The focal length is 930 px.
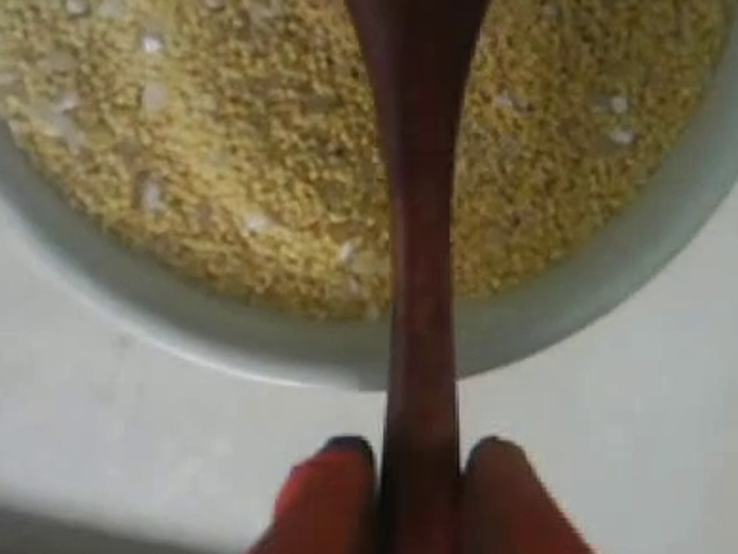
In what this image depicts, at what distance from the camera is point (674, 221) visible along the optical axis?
12.5cm

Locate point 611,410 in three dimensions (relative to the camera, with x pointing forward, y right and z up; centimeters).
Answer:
(18.9, 5.0, -2.7)

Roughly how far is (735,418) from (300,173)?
11.0 cm

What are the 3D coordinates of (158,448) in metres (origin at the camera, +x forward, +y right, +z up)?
(0.190, -0.042, -0.034)

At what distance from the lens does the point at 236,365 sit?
12.6 centimetres

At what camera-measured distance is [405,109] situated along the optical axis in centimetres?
11.4

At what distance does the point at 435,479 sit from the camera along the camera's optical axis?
10.5cm

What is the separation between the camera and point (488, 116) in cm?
13.6

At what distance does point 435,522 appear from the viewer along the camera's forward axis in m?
0.103

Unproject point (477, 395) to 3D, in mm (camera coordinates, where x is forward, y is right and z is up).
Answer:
(189, 22, -24)

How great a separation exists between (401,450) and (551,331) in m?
0.030

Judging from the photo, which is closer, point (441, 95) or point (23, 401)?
point (441, 95)

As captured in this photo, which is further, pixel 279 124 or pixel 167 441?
pixel 167 441

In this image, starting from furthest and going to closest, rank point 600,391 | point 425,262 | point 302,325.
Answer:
point 600,391 → point 302,325 → point 425,262

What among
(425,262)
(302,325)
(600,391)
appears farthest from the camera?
(600,391)

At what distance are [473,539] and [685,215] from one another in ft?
0.181

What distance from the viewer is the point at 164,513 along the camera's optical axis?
0.631 feet

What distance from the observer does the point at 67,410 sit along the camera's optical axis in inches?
7.44

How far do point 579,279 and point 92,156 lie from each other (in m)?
0.070

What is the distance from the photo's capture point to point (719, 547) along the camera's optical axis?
0.638 feet

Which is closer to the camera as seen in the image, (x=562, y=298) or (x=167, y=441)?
(x=562, y=298)

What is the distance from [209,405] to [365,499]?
0.311ft

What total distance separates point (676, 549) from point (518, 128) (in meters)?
0.107
